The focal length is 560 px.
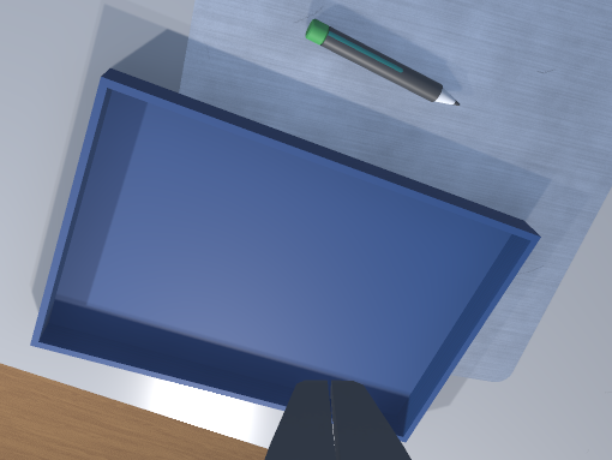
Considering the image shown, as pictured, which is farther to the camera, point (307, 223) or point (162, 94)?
point (307, 223)

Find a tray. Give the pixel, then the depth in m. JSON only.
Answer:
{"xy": [265, 260], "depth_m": 0.404}

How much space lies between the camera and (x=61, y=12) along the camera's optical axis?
0.318 m

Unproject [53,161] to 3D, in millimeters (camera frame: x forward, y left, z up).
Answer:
(358, 166, 45)

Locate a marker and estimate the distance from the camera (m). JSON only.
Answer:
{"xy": [377, 63], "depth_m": 0.338}

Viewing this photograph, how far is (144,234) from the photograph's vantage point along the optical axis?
15.15 inches

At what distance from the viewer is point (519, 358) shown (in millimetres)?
474

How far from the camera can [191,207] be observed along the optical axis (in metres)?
0.379

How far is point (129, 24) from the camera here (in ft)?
1.066

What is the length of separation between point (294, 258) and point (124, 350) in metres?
0.147

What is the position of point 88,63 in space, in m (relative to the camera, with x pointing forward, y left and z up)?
(0.332, 0.133, 0.102)

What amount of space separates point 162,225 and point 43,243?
0.280 ft

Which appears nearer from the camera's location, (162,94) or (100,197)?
(162,94)

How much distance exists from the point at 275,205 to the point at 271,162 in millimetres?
32

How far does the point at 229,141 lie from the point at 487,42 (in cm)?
17.4

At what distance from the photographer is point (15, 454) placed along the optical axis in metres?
1.698

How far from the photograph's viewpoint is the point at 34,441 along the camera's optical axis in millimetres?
1681

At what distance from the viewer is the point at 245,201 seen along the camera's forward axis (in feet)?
1.250
